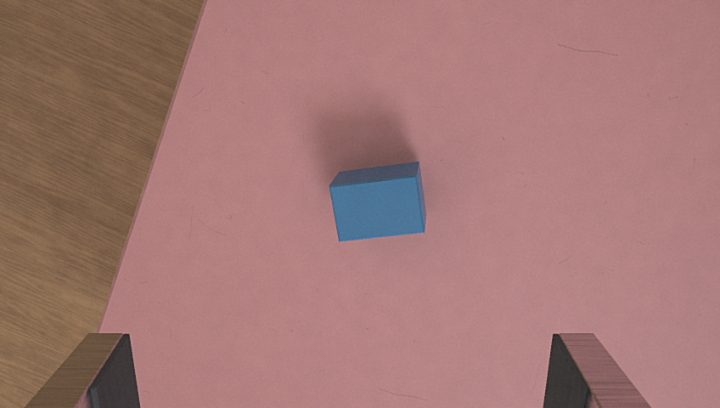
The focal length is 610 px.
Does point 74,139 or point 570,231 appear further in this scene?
point 74,139

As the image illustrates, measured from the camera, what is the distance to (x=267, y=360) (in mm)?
256

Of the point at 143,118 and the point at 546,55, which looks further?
the point at 143,118

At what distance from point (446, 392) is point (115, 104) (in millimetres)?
924

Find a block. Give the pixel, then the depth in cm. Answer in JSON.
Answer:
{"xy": [379, 201], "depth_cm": 20.6}

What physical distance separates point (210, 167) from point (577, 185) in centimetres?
13.7

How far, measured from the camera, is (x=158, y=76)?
99.8 centimetres

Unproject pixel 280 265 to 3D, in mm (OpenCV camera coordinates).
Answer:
(-32, 25, 243)

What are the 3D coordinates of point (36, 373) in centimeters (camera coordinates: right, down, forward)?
(-63.4, 33.2, 119.4)

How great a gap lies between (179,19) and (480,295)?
0.869 m

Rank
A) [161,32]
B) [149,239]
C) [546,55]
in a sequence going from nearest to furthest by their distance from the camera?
[546,55] → [149,239] → [161,32]

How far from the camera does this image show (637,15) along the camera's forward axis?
20.1 cm

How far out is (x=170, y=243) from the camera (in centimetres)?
24.7

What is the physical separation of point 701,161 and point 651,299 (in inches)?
2.10

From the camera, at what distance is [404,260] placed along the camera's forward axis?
9.27 inches

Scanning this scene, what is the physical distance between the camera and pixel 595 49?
0.206 meters

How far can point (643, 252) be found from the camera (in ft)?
0.730

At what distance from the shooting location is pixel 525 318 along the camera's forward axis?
235 mm
